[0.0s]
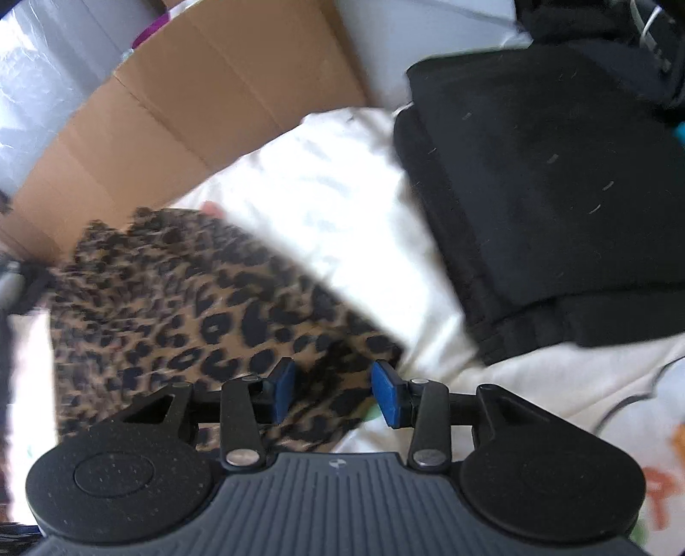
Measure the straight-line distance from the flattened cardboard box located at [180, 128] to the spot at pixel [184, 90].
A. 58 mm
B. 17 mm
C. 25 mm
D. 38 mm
A.
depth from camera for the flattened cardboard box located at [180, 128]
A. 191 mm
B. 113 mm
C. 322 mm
C.
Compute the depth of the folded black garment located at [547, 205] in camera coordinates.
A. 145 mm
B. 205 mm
A.
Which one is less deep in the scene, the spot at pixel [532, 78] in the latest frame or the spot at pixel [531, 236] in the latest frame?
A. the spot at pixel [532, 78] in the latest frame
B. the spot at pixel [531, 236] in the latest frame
B.
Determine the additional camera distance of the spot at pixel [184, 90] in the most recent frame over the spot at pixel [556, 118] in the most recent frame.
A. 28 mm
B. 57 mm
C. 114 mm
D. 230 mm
C.
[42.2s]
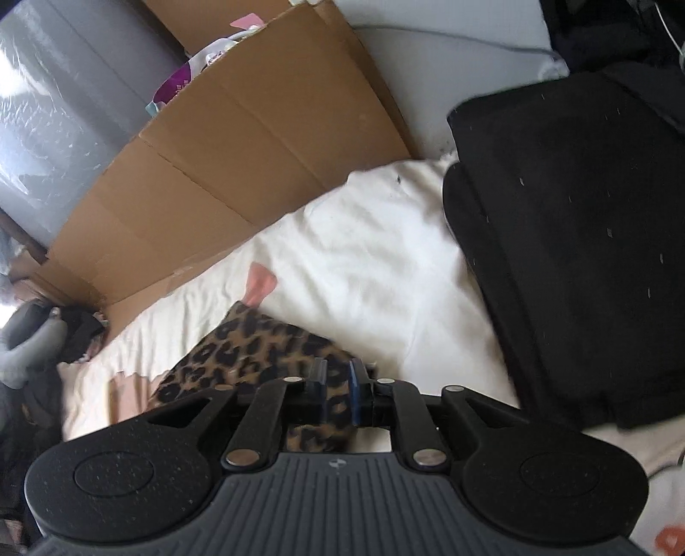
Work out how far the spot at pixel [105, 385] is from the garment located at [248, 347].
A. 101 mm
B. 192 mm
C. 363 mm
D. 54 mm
C.
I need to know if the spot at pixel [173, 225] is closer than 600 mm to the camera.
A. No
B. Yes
B.
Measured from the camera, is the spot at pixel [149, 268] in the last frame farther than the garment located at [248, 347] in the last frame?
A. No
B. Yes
B.
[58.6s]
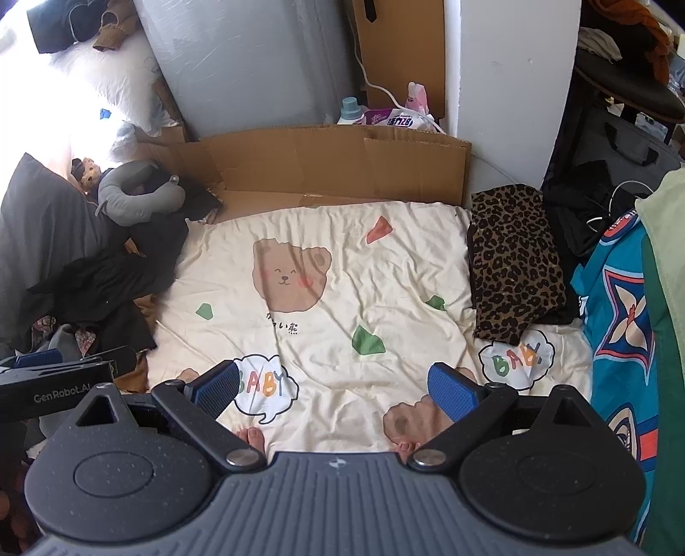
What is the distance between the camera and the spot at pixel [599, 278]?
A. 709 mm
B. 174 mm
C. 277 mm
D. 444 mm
D.
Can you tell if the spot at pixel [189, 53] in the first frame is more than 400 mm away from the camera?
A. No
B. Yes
A.
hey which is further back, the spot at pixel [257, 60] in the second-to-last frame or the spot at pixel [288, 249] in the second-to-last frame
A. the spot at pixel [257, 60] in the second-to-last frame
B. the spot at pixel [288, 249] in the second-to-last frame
B.
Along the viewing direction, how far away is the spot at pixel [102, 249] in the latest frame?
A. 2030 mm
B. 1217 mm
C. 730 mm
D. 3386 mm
C.
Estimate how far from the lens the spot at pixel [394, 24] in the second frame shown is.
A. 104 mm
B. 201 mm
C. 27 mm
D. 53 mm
B.
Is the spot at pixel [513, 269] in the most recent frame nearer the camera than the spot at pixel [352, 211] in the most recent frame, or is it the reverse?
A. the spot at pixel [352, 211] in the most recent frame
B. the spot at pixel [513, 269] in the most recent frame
B.
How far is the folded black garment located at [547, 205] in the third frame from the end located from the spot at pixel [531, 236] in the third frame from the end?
23 mm.
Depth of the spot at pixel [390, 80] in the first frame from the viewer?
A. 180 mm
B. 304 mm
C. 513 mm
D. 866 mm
B.
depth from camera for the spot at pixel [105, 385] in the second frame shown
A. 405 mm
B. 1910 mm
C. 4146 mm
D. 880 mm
A.
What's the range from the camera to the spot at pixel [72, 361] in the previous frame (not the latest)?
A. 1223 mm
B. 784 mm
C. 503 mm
C.
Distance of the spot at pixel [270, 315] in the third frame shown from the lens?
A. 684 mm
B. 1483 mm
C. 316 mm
A.
